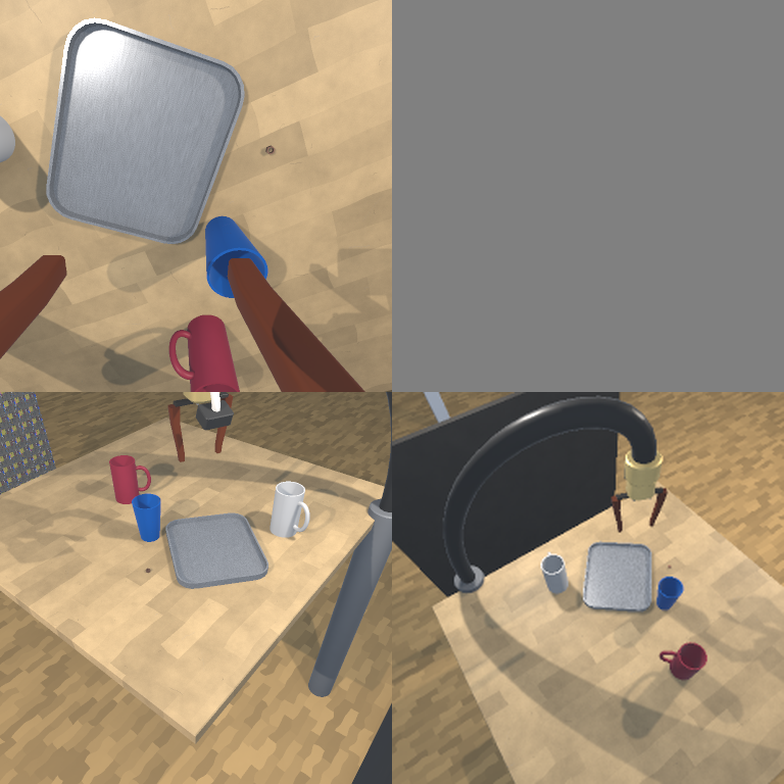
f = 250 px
Q: Is pixel (191, 364) further away from the camera than the tray located at (139, 132)? Return a boolean.
A: True
Q: How far is it from the tray located at (139, 132) over to the cup located at (224, 242) (cm)?
A: 16.6cm.
Q: Estimate the distance from the camera to the cup located at (224, 242). In cm, please.
A: 28.1cm.
Q: Please tell me the depth of pixel (389, 88) as seen from the camera. In cm, please.
A: 31.7cm.
